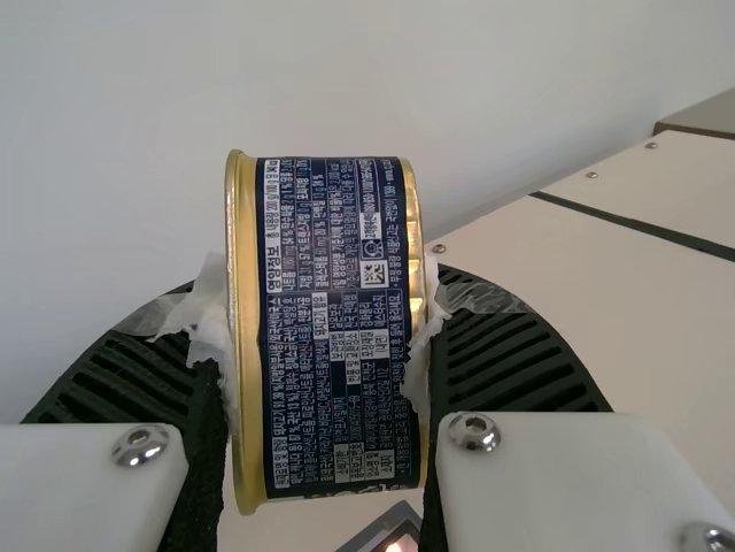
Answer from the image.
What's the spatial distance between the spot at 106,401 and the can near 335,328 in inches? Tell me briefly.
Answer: They're about 2 inches apart.
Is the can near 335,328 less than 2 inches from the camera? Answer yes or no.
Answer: No.
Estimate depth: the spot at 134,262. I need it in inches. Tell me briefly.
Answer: It's 14 inches away.
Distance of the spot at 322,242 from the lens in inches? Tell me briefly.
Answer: 4 inches or so.
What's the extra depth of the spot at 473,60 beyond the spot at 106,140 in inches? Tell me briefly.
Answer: Roughly 5 inches.
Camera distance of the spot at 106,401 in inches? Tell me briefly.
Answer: The depth is 3 inches.
